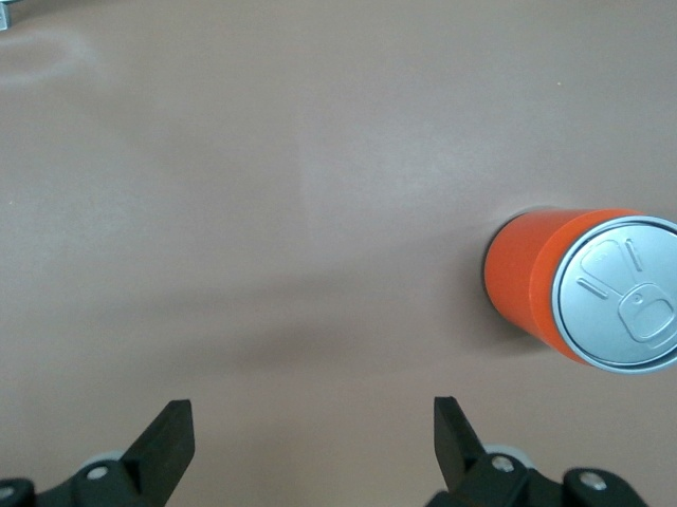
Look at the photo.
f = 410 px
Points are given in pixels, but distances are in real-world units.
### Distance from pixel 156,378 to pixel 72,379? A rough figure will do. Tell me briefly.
About 0.14 meters.

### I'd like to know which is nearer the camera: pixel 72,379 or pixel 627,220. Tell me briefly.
Pixel 627,220.

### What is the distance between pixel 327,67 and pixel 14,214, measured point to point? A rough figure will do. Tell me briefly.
0.55 meters

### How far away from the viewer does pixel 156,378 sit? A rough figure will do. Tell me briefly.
0.67 meters from the camera.

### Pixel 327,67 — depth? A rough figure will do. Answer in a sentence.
That's 0.60 meters.

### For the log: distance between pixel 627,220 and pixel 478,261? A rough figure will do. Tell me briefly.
Looks like 0.23 meters.

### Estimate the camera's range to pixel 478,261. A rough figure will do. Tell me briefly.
Estimated at 0.63 meters.

